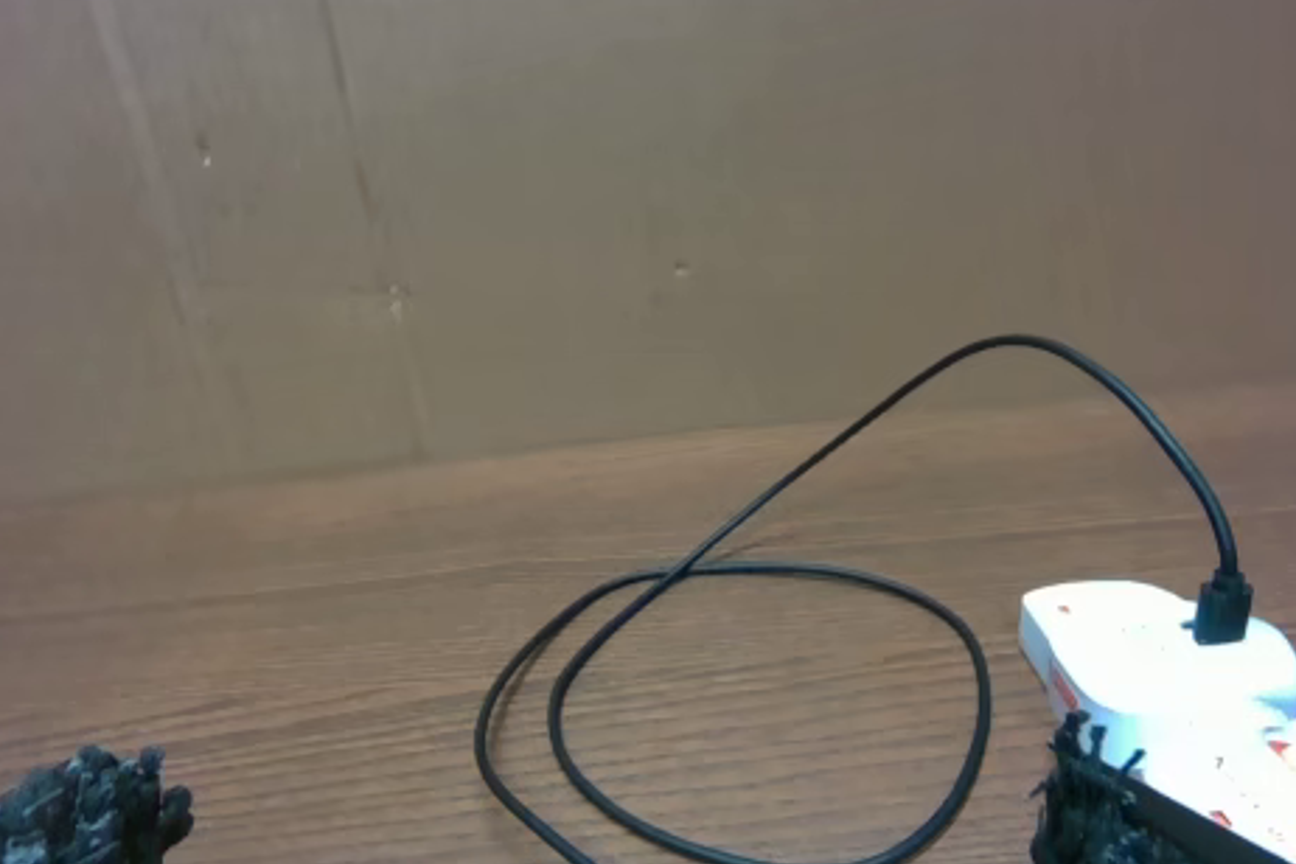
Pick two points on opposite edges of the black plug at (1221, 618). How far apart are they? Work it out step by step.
Real size ≈ 2.4 cm
Endpoints: (1216, 644), (1231, 570)
Apparent size = √((1231 − 1216)² + (644 − 570)²) = 76 px
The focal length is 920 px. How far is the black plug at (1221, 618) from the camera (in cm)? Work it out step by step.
Depth = focal length × real size ÷ apparent size = 920 × 2.4 ÷ 76 = 29.1 cm
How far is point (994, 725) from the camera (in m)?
0.34
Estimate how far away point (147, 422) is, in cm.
65.5
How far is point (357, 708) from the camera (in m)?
0.41
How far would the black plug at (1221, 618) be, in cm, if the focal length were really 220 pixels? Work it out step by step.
Depth = focal length × real size ÷ apparent size = 220 × 2.4 ÷ 76 = 6.9 cm
